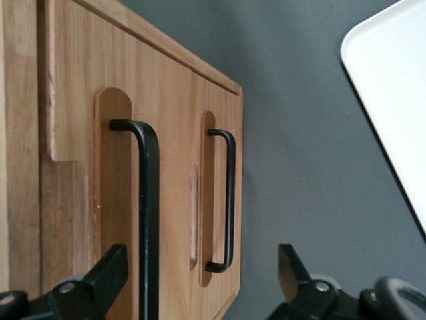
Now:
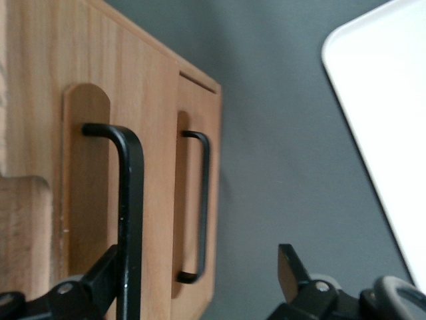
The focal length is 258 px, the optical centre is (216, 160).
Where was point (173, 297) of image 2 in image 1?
[203, 285]
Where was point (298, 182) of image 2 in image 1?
[321, 177]
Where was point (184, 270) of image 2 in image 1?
[212, 260]
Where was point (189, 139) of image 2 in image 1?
[215, 137]
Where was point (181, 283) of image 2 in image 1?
[210, 272]
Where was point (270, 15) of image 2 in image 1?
[288, 18]
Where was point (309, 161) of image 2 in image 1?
[331, 156]
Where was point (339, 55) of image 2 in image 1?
[357, 52]
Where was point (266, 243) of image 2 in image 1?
[291, 238]
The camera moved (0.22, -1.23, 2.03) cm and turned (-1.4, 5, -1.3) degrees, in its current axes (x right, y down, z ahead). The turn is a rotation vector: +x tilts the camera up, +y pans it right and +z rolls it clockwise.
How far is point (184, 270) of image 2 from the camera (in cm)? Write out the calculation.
Match in image 1: (212, 260)
Lens distortion: small
With the camera's turn undone = (212, 260) rotated by (1.4, -5, 1.3) degrees = (187, 253)
Parallax in y = 253 - 270 = -17 px
Pixels from centre = 253 - 160 = 93 px
Depth = (focal length × move down - pixels from centre × move ahead) / parallax = (258 × (-1.23) - 93 × 2.03) / (-17) = (-317.34 - 188.79) / (-17) = -506.13 / (-17) = 29.8 cm
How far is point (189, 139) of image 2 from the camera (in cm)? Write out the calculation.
Match in image 1: (215, 137)
Lens distortion: small
With the camera's turn undone = (215, 137) rotated by (1.4, -5, 1.3) degrees = (193, 130)
Parallax in y = 130 - 139 = -9 px, too small to triangulate
Depth by eye ≈ 28.9 cm
